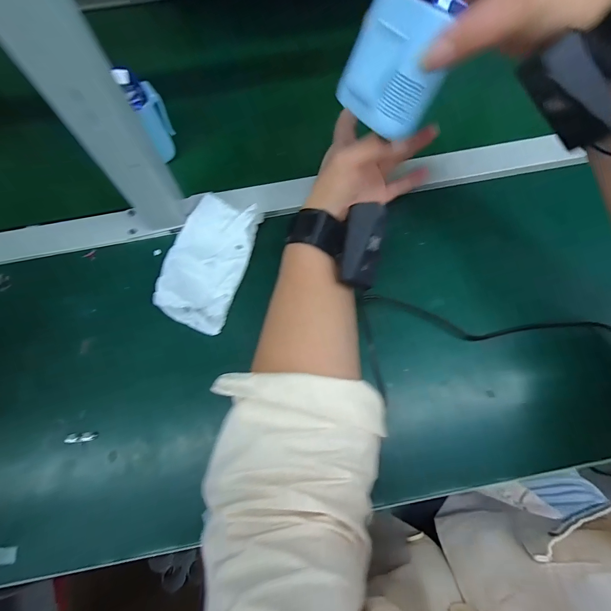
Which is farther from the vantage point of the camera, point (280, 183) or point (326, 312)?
point (280, 183)

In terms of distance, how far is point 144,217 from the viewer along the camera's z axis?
1.189ft

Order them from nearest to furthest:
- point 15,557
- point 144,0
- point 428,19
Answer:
point 428,19 < point 15,557 < point 144,0

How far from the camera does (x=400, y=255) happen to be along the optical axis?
13.46 inches

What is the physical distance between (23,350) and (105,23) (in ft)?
1.67

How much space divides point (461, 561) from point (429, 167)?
36.3 cm

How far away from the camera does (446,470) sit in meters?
0.30

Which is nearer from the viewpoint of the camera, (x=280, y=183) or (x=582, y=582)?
(x=582, y=582)

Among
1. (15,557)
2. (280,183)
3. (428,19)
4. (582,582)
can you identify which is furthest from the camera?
(280,183)

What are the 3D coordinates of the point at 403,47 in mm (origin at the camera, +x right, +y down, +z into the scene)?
(63, -166, 220)

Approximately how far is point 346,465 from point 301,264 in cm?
15.9

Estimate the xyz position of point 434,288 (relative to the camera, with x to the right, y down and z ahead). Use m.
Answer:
(0.129, -0.017, 0.341)

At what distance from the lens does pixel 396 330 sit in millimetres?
327

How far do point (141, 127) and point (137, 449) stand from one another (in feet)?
0.91

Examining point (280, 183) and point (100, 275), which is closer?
point (280, 183)

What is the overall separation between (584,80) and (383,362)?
238mm

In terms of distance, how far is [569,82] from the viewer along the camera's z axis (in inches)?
8.03

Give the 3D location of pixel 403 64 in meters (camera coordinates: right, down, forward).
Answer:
(0.065, -0.160, 0.226)

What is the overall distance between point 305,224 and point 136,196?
167 millimetres

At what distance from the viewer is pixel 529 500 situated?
15.74 inches

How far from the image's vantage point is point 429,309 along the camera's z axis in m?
0.34

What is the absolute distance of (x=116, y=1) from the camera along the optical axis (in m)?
0.53

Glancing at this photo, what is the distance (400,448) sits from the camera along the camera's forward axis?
30.3cm
